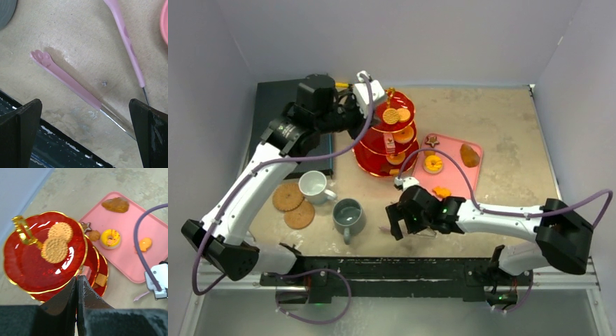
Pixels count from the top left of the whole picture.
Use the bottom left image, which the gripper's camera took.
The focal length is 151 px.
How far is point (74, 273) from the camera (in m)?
0.25
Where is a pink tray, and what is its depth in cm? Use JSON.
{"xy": [164, 234], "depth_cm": 49.1}
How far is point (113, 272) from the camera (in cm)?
48.2
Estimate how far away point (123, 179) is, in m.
0.59
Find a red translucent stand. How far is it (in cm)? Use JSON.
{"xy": [22, 264], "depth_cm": 27.8}
